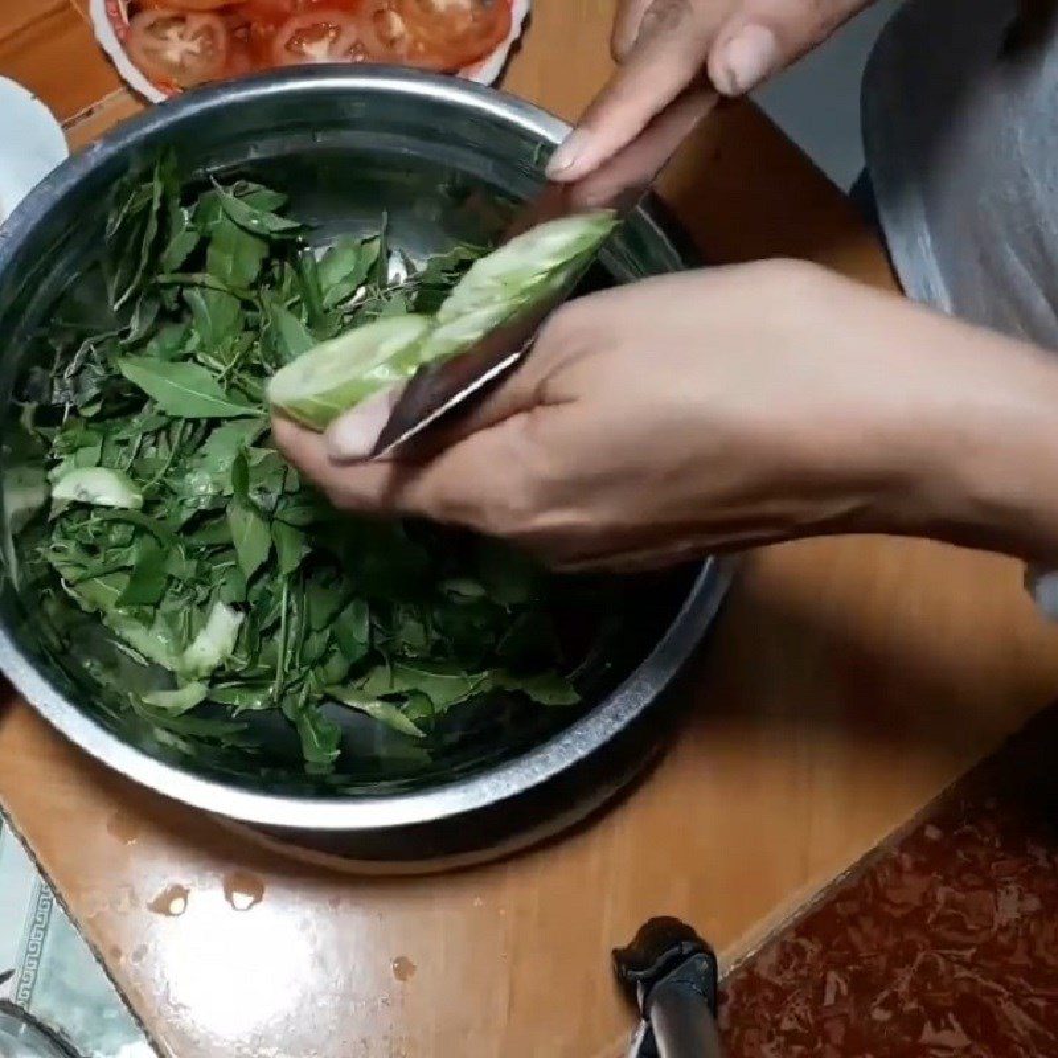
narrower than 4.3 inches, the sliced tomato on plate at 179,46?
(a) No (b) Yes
b
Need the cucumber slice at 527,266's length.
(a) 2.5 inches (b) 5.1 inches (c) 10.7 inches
a
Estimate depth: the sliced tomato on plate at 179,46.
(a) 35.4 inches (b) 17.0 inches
a
